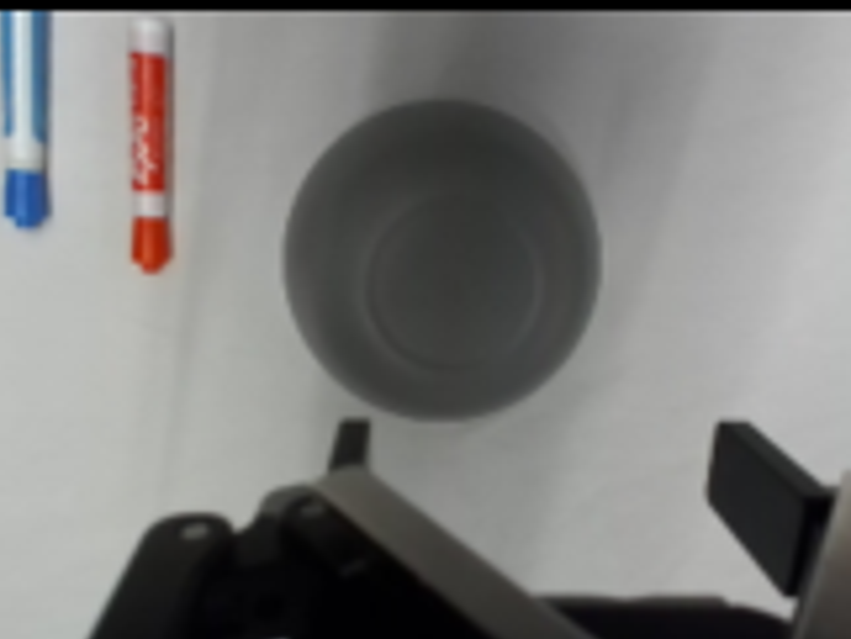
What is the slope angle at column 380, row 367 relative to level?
22°

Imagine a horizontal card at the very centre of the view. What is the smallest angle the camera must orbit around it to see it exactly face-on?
13°

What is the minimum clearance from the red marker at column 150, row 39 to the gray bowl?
6.1cm

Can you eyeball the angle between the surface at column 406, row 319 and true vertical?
87°

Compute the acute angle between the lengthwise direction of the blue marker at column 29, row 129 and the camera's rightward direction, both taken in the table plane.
83°

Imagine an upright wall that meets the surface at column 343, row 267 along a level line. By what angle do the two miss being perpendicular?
25°

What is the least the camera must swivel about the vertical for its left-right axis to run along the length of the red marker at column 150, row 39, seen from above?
85°

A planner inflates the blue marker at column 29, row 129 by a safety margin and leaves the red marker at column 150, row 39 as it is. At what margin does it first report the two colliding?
4.3cm

